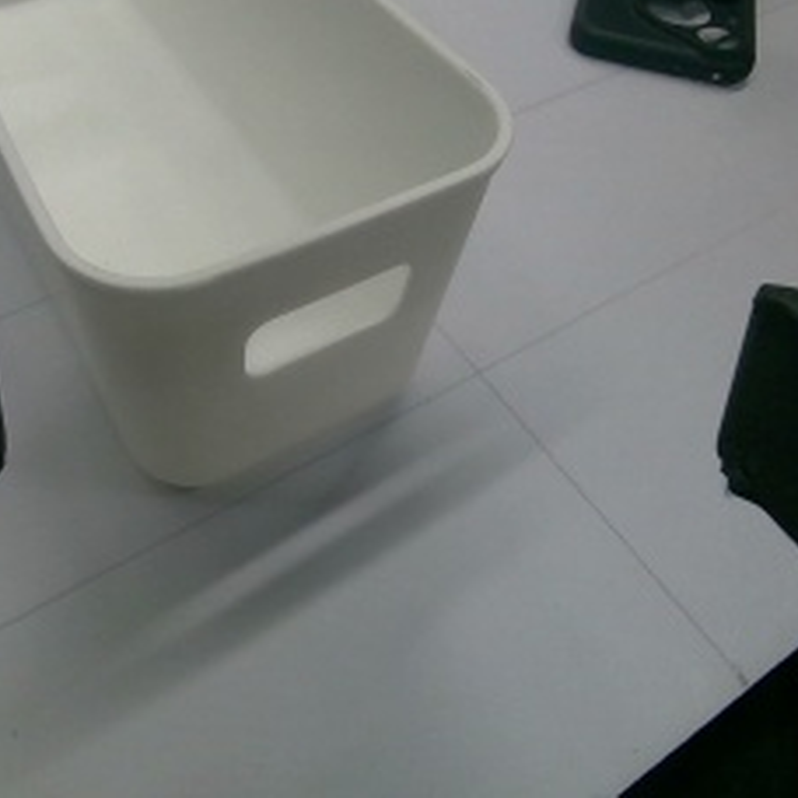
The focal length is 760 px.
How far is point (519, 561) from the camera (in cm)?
20.3
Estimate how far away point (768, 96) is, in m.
0.321
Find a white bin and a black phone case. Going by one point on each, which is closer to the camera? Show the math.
White bin: at (246, 141), depth ~ 28.2 cm
Black phone case: at (663, 15), depth ~ 33.4 cm
Comparison: 28.2 < 33.4
Answer: white bin
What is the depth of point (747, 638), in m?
0.194
